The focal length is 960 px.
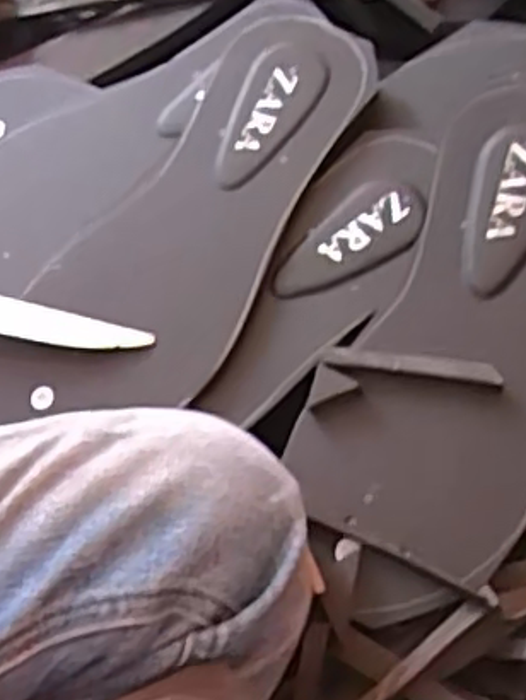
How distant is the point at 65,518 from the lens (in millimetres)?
317

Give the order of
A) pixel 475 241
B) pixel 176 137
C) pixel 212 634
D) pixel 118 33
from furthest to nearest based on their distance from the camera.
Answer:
pixel 118 33
pixel 176 137
pixel 475 241
pixel 212 634

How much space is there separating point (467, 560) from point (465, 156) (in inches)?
7.10

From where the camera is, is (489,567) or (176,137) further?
(176,137)

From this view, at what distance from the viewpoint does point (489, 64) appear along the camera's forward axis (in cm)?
47.4

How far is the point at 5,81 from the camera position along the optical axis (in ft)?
1.735

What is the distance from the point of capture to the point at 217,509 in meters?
0.326

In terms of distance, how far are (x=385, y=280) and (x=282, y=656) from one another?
183mm

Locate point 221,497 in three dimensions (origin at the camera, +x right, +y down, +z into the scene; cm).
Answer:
(-1.5, 5.1, 32.9)

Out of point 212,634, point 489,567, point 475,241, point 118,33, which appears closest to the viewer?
point 212,634

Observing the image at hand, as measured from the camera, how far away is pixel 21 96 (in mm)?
526

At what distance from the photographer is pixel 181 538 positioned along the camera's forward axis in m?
0.319

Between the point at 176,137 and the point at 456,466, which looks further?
the point at 176,137

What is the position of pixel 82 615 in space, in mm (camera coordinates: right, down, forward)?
(-59, 87, 306)

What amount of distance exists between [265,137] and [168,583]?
24.2 cm

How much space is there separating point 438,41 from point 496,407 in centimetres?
19.0

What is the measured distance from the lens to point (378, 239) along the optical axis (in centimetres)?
46.1

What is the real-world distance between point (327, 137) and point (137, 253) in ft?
0.343

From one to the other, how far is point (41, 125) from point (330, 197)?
0.163 metres

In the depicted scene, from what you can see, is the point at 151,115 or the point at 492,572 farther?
the point at 151,115

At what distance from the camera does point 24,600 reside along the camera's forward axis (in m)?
0.305

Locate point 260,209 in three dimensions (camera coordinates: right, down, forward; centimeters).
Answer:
(-0.2, -6.6, 46.5)

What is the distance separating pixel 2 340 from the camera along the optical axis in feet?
1.475
